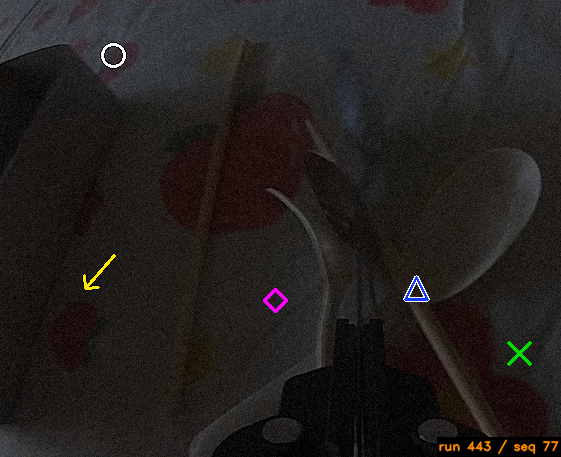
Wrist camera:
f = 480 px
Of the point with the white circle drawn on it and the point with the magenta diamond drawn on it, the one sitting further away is the point with the white circle drawn on it.
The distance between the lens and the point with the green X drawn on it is thirteen centimetres.
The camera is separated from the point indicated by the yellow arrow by twenty-two centimetres.
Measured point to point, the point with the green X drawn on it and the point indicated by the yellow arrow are nineteen centimetres apart.
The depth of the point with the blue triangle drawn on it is fifteen centimetres.
